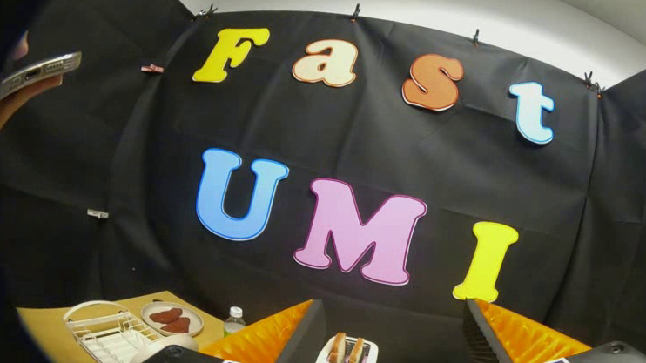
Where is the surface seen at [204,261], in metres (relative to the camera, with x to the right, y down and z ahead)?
(-0.437, 0.309, 0.916)

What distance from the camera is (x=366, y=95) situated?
0.883m

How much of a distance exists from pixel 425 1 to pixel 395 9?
0.164 meters

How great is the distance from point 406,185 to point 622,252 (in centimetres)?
76.3

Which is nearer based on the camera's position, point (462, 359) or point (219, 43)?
point (462, 359)

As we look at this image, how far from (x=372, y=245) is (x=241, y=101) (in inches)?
28.52

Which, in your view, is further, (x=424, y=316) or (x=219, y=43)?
(x=219, y=43)

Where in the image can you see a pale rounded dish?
(182,340)

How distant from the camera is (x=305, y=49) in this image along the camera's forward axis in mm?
970

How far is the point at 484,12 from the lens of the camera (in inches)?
37.39

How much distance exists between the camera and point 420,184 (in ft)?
2.655

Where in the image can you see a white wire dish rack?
[101,338]

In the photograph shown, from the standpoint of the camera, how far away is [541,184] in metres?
0.732

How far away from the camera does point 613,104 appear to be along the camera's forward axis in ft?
2.124

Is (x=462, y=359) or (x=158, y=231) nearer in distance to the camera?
(x=462, y=359)

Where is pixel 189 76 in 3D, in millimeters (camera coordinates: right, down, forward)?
(-611, -505, 1063)

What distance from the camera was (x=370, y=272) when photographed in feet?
2.617

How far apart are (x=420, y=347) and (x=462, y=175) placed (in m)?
0.659

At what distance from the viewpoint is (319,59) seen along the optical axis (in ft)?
3.115

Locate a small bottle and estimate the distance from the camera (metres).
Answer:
[234,319], 0.587 metres

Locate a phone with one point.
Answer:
[38, 72]
